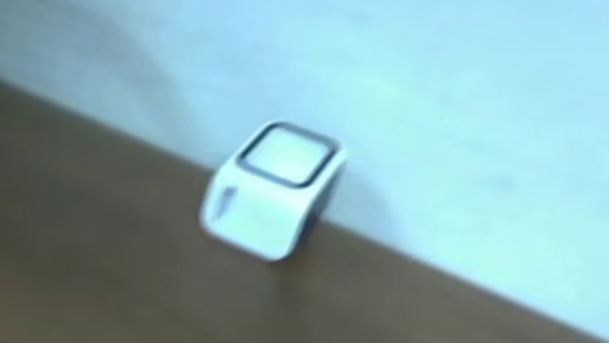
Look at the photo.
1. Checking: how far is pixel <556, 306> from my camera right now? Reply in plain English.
I'd estimate 61.5 cm.
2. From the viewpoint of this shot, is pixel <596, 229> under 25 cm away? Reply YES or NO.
NO
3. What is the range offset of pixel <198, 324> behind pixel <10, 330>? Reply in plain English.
Pixel <198, 324> sits 6.4 cm further back.
